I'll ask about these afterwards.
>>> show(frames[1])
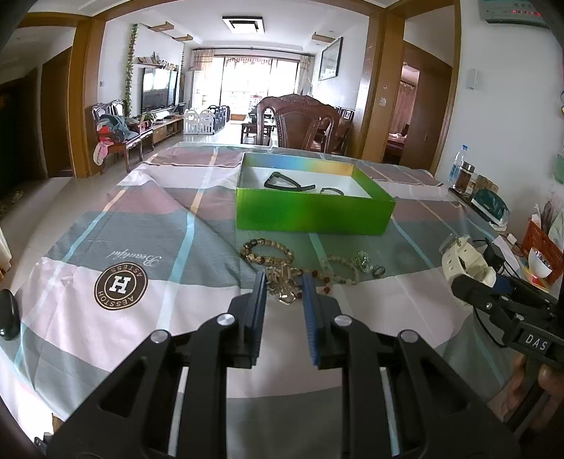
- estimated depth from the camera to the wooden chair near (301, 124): 1.08 m
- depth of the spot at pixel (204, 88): 4.68 m
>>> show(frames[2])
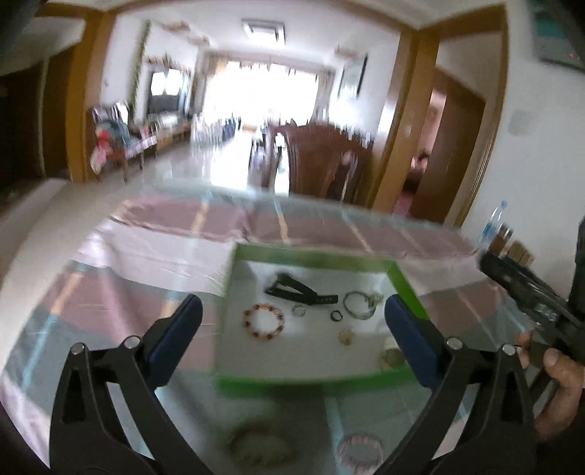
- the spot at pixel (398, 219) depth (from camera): 0.75 m
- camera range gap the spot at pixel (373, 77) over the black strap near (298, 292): 2.23 m
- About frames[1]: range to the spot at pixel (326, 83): 3.66 m
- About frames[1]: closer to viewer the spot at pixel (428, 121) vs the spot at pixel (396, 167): The spot at pixel (396, 167)
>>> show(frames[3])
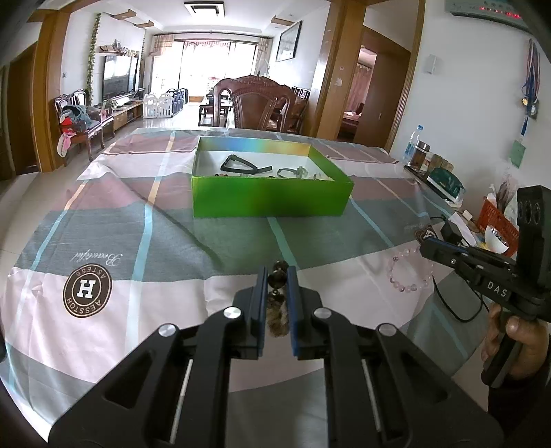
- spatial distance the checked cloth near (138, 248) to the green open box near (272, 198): 0.22 m
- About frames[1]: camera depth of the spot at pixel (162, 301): 0.22 m
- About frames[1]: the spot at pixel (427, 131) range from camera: 2.54 m
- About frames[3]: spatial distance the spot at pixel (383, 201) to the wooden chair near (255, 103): 0.86 m
